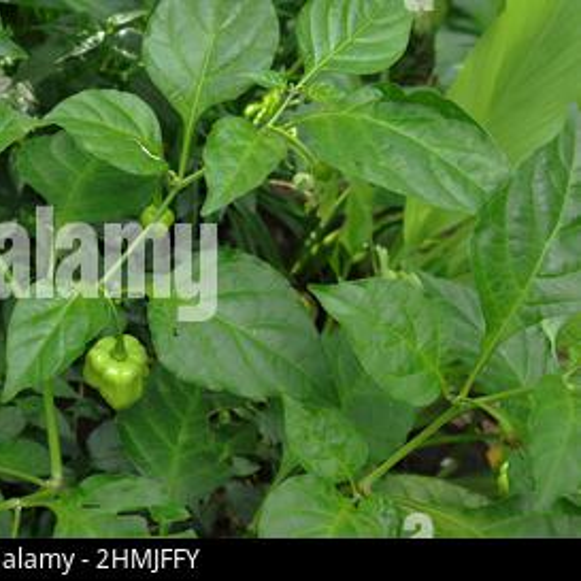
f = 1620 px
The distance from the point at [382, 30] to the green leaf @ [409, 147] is 6.8 cm.
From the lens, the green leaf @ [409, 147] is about 75.1 cm away.
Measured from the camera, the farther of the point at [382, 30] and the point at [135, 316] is the point at [135, 316].
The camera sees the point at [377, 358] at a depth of 75.2 cm.
